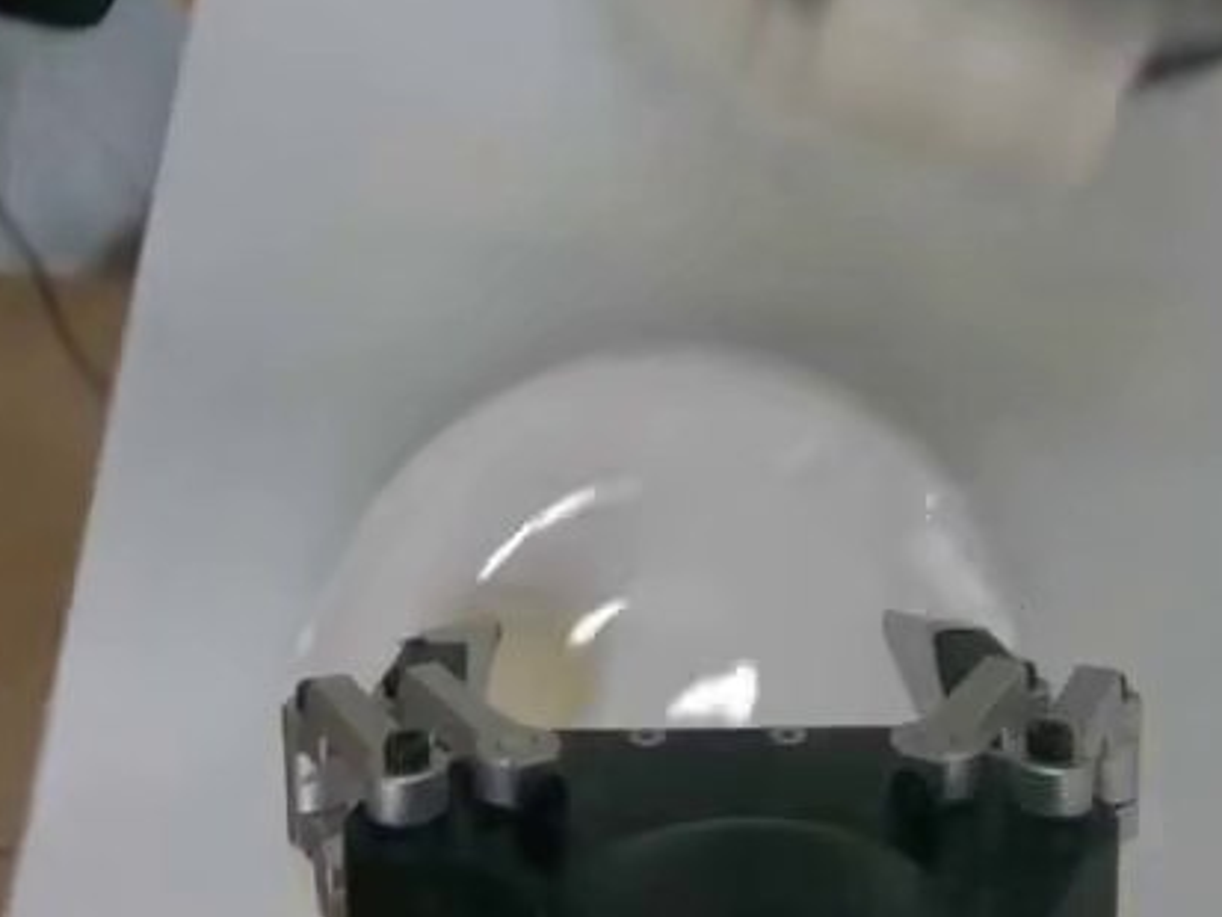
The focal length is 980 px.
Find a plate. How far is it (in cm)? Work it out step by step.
Position in the image: (673, 486)
Edge pixels: (350, 538), (974, 538)
Size in pixels = 974 − 350 = 624 px
Actual size ≈ 27.6 cm
Distance = focal length × actual size ÷ size in pixels = 980 × 27.6 ÷ 624 = 43.3 cm
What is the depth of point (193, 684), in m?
0.404
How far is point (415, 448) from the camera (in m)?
0.414
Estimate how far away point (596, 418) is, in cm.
41.8
